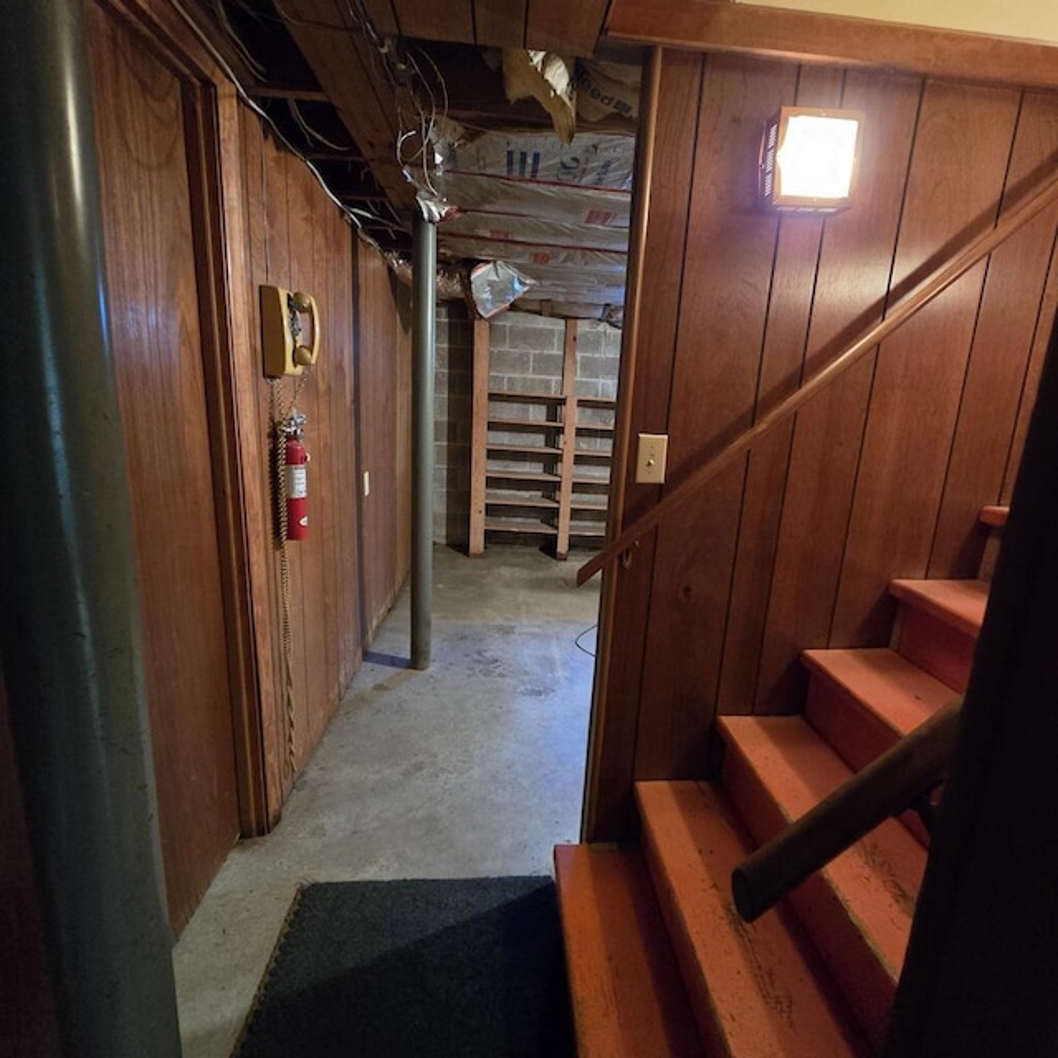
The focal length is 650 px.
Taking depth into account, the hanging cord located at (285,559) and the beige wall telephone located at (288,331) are 0.6 m apart.
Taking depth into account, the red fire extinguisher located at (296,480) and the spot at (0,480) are 1.0 m apart.
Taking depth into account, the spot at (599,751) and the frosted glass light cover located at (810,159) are 1.4 m apart.
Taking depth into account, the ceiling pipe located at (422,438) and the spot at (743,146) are 1.5 m apart.
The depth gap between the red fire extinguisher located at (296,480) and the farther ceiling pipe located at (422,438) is 0.7 m.
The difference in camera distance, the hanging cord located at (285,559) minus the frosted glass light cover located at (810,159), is 0.6 m.
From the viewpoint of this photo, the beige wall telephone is 1.7 m away.
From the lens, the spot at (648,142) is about 1.3 m away.
